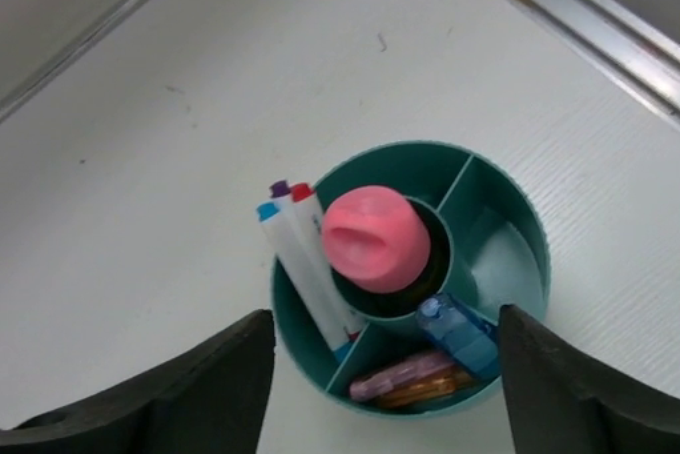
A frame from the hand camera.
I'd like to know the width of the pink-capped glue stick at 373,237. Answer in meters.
0.04 m
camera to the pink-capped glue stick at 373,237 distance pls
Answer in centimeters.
21 cm
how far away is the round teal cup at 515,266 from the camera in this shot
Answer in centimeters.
33 cm
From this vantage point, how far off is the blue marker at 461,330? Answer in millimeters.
238 mm
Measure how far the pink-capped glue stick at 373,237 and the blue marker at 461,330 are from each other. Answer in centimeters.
6 cm
